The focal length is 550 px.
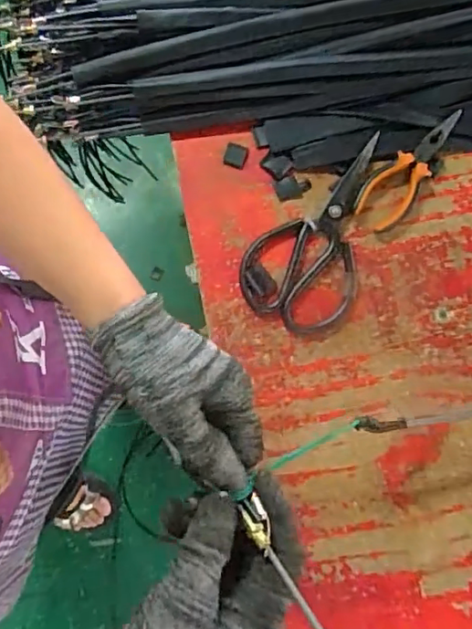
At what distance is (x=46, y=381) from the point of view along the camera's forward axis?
1.671 feet

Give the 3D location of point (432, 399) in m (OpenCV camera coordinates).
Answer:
(0.181, 0.072, 0.549)

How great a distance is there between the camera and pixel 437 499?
0.535m

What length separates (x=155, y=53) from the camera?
56.5 cm

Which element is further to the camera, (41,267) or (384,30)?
(384,30)

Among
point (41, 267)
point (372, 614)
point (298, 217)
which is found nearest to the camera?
point (41, 267)

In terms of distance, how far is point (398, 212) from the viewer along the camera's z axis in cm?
58.1

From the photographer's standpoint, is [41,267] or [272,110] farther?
[272,110]

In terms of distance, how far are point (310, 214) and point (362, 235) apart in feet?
0.186

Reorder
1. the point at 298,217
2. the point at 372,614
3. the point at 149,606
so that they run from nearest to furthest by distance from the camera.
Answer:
the point at 149,606 → the point at 372,614 → the point at 298,217

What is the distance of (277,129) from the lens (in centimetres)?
58.6

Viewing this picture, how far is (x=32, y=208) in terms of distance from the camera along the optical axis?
29.6cm

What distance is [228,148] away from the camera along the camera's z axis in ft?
1.930

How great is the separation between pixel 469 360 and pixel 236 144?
32.0 centimetres

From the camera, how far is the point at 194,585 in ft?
0.925

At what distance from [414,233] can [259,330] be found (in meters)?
0.191

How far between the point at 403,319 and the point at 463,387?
8.1cm

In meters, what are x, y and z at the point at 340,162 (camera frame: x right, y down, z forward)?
(0.111, -0.170, 0.584)

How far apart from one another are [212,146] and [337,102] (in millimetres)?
145

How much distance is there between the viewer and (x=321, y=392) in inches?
21.61

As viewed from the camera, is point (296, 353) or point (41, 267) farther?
point (296, 353)

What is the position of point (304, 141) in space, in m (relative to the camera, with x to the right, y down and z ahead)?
(0.073, -0.193, 0.584)

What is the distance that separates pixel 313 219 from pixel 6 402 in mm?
343
